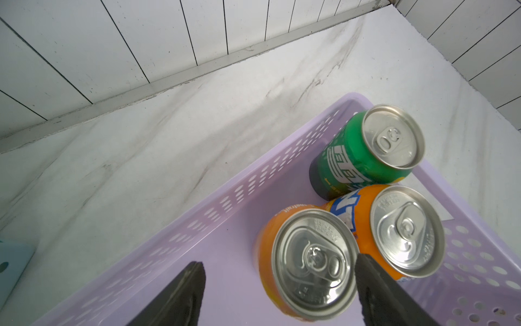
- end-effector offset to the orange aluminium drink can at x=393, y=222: right 8.0 centimeters, then up 0.3 centimeters, then forward 2.7 centimeters
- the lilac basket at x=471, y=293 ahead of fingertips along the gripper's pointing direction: 5.6 centimeters
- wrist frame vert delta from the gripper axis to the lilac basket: down 12.3 centimeters
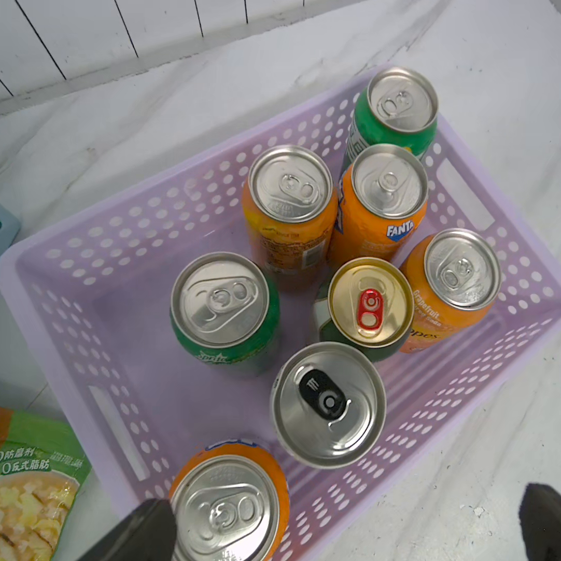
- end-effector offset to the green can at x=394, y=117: right 4.7 centimeters, then up 9.1 centimeters, then forward 21.6 centimeters
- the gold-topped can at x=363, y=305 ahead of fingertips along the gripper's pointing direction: 12.6 centimeters
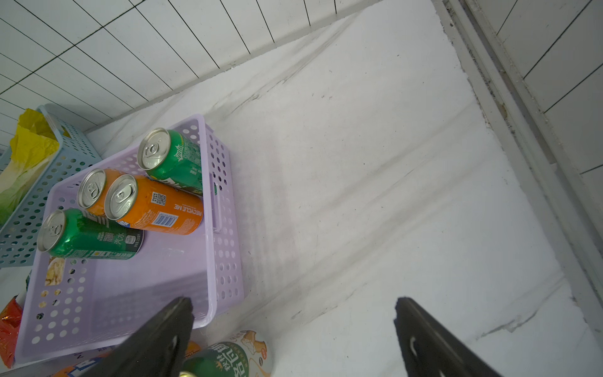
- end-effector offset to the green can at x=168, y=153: left 15.5 centimeters, then up 0.8 centimeters, then forward 18.5 centimeters
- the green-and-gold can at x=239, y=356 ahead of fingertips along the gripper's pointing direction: 6.0 centimeters
